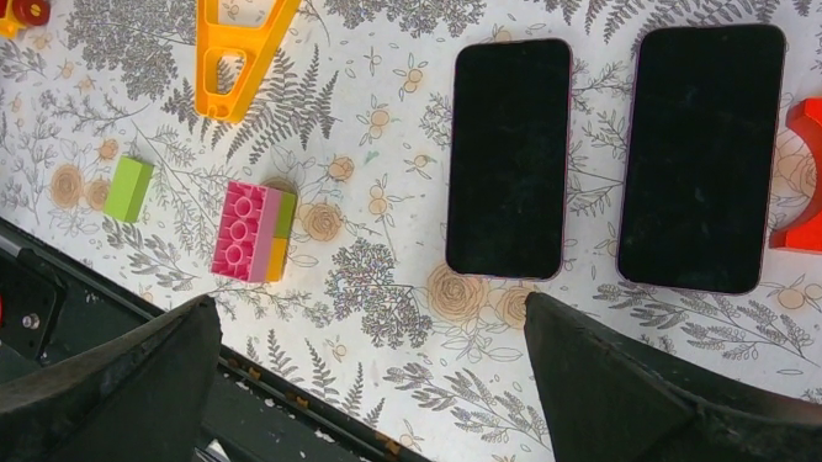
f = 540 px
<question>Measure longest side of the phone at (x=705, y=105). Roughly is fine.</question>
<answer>6 inches</answer>
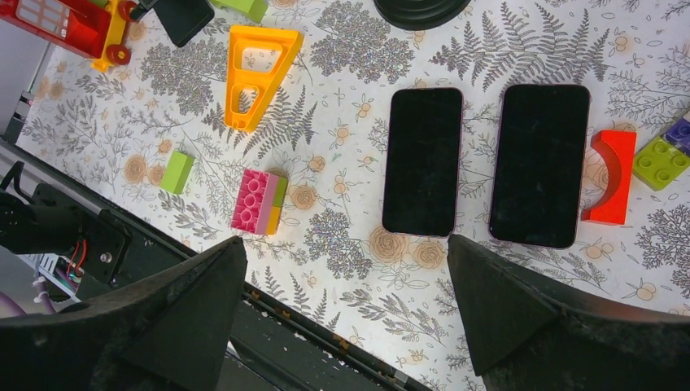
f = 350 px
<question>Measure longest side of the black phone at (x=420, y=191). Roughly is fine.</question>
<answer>6 inches</answer>
